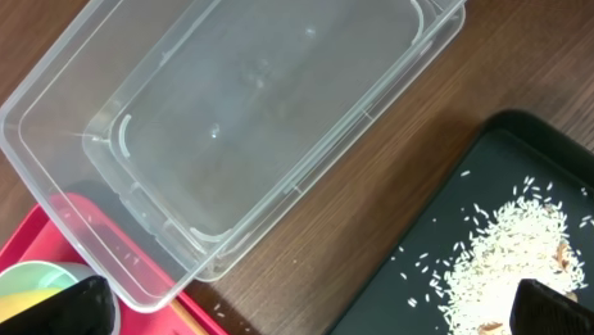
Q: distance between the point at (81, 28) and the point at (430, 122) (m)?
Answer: 0.268 meters.
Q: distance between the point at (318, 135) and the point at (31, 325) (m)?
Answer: 0.288 meters.
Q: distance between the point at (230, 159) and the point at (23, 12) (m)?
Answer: 0.269 meters.
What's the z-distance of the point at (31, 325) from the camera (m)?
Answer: 0.072 meters.
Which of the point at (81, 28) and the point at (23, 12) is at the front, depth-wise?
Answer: The point at (81, 28).
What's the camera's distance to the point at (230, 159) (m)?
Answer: 0.366 meters.
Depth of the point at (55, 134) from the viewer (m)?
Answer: 0.339 meters.
